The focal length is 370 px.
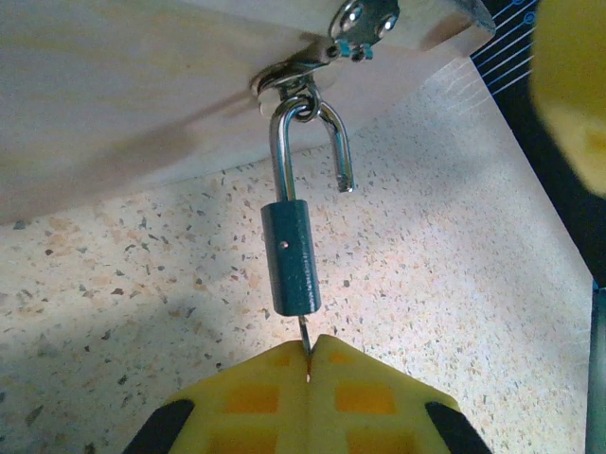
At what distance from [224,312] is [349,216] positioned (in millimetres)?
86

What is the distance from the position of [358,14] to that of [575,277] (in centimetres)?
52.5

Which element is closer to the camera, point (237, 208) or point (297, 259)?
point (297, 259)

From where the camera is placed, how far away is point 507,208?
0.376m

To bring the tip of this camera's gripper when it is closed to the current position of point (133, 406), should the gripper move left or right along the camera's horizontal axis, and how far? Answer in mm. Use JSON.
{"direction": "left", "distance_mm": 41}

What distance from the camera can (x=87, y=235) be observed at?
9.4cm

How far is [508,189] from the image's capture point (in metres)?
0.410

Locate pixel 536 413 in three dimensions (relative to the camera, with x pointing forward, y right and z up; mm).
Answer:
(230, 148, -119)

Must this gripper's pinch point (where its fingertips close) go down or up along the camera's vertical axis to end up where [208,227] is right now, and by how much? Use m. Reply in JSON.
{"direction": "up", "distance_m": 0.034}

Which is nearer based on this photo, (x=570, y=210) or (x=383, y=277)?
(x=383, y=277)

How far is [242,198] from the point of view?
136mm

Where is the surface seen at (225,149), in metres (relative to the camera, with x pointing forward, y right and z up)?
(0.113, -0.024, 0.023)

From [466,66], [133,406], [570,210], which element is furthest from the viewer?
[570,210]

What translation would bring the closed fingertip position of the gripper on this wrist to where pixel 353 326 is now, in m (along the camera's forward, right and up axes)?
(0.056, 0.019, -0.006)

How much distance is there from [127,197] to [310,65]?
65 mm

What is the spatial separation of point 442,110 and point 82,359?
1.199ft

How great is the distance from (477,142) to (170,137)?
1.290 feet

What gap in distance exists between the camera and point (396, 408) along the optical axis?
0.207 feet

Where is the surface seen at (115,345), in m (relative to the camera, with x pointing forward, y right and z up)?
(0.089, -0.046, -0.029)

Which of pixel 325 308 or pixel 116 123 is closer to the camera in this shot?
pixel 116 123

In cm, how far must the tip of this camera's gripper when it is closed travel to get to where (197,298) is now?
3.8

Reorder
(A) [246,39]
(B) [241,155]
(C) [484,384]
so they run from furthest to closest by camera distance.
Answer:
(C) [484,384] > (B) [241,155] > (A) [246,39]

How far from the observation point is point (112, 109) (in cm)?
6.3

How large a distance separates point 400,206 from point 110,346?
171 mm

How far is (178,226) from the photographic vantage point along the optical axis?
113 mm

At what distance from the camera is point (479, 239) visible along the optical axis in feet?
0.936

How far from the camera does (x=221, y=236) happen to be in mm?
123
